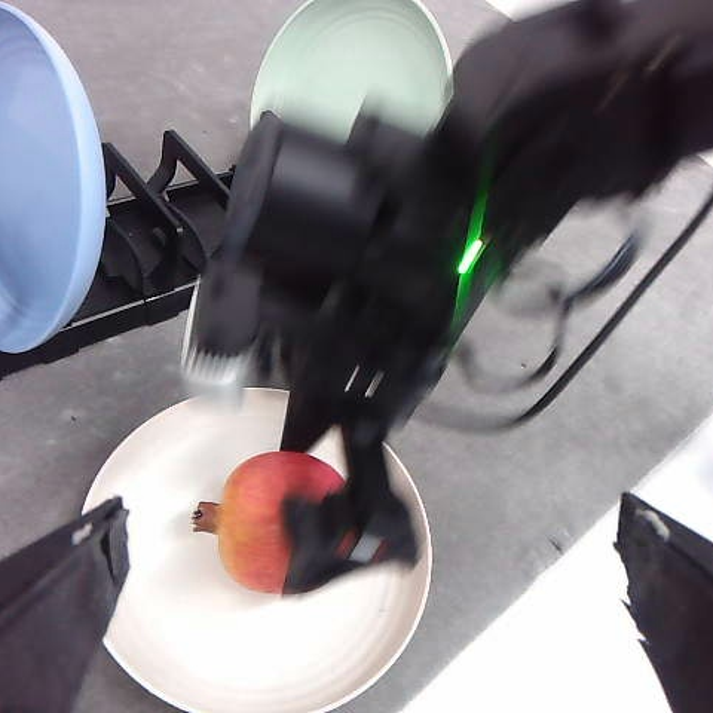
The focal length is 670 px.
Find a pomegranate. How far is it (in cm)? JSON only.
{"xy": [247, 526], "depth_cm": 35.9}
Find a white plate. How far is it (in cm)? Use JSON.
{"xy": [211, 645], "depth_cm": 37.1}
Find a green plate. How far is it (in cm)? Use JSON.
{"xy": [343, 55], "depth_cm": 58.3}
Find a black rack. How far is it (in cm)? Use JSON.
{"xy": [138, 226], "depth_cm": 53.9}
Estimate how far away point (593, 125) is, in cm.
21.9
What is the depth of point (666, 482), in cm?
53.7
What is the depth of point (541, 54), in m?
0.212
